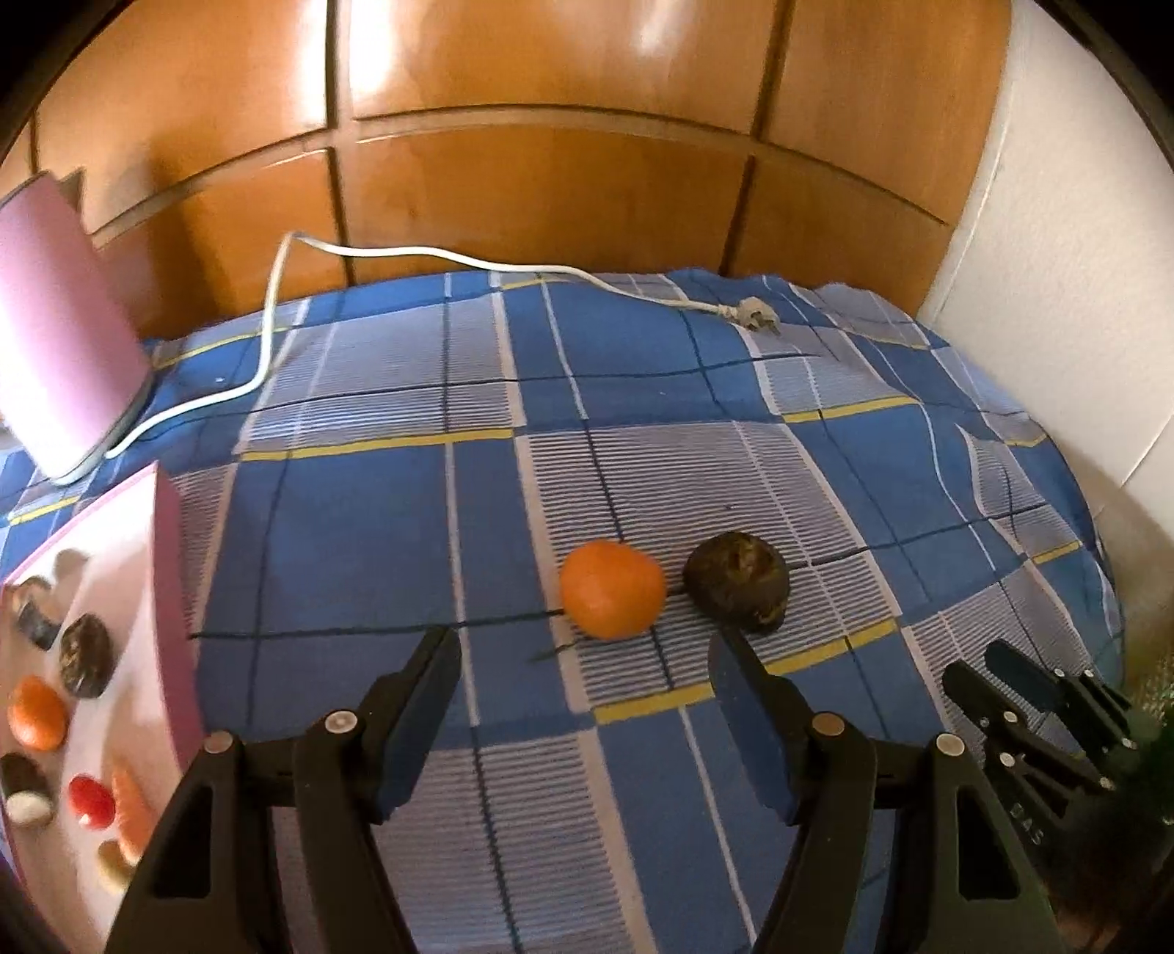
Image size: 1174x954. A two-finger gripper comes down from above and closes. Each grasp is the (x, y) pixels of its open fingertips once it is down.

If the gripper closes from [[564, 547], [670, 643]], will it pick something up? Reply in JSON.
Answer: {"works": true}

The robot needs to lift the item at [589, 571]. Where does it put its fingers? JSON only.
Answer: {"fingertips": [[532, 576], [682, 627]]}

